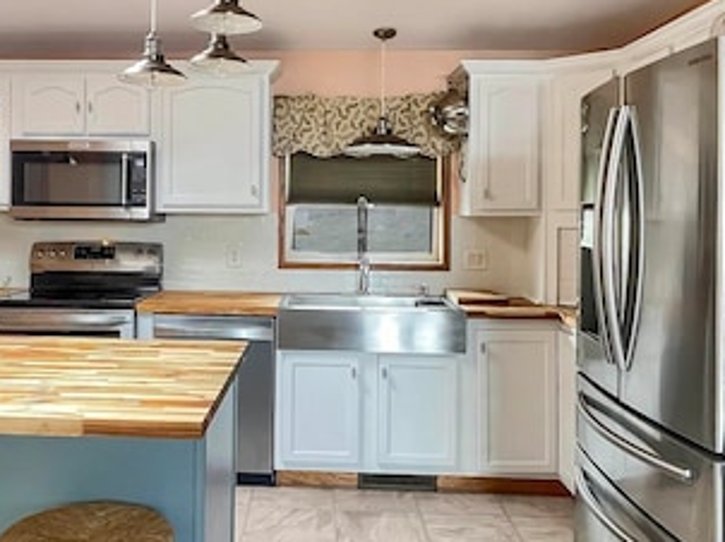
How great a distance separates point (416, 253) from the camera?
162 inches

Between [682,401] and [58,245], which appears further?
[58,245]

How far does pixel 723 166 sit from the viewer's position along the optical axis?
1527 millimetres

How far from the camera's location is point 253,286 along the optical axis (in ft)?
13.3

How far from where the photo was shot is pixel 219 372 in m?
1.79

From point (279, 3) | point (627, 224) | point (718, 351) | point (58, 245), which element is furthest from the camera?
point (58, 245)

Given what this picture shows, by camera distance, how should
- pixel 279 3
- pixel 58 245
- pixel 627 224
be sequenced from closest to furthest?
pixel 627 224 → pixel 279 3 → pixel 58 245

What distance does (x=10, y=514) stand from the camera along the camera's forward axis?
1632mm

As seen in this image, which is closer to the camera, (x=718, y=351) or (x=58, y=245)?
(x=718, y=351)

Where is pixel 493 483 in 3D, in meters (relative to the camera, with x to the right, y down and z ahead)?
(0.63, 1.05, 3.61)

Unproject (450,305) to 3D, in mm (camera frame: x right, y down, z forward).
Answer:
(422, 163, 3556)

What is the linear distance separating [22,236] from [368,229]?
2.13 meters

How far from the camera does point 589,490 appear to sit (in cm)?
221

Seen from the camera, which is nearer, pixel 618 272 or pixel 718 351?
pixel 718 351

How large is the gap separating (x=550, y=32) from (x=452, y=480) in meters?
2.44

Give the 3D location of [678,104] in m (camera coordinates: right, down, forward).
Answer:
(0.72, -0.40, 1.65)

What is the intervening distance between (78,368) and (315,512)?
70.3 inches

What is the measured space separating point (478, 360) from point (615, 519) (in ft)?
4.96

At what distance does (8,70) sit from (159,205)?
1.14 metres

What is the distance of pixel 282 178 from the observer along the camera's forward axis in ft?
13.1

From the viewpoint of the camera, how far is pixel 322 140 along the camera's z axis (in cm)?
390

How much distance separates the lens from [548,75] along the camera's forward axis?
3628 mm

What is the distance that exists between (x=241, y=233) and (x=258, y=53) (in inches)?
42.7
